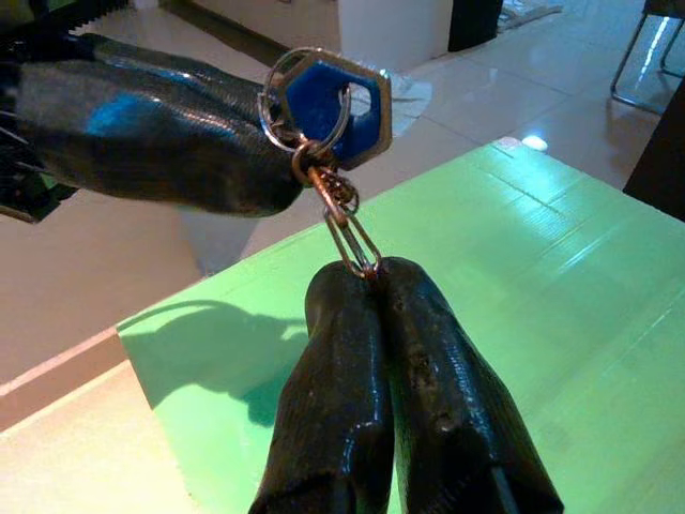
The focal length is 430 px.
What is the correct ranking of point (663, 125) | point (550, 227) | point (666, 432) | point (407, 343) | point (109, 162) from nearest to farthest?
point (407, 343) → point (109, 162) → point (666, 432) → point (550, 227) → point (663, 125)

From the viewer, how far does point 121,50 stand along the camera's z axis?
0.101 m

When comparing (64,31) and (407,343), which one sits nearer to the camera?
(407,343)

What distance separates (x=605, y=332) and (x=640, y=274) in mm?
77

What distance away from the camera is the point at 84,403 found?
924mm

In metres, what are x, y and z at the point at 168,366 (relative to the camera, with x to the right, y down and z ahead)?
(-0.124, 0.081, 0.305)

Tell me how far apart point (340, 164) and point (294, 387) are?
1.79 inches

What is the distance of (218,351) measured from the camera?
0.313m

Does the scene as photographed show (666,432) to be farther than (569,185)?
No

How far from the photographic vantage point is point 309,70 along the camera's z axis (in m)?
0.078

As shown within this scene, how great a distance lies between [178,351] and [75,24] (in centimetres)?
24.9

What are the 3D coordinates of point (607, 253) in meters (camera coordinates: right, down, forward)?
(0.232, -0.001, 0.367)

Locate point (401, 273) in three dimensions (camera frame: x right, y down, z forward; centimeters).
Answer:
(1.2, 0.4, 8.7)

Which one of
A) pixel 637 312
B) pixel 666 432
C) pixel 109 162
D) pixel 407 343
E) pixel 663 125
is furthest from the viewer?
pixel 663 125

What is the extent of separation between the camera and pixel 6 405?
2.828 ft

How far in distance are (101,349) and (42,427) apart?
19.3 centimetres

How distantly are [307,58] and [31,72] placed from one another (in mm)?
65

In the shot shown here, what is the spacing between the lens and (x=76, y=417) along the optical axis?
0.904 meters

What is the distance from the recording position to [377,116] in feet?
0.266

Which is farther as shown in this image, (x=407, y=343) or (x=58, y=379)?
(x=58, y=379)

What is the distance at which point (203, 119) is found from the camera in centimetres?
8.8

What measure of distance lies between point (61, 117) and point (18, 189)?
35mm

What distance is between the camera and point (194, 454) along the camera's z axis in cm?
26.2
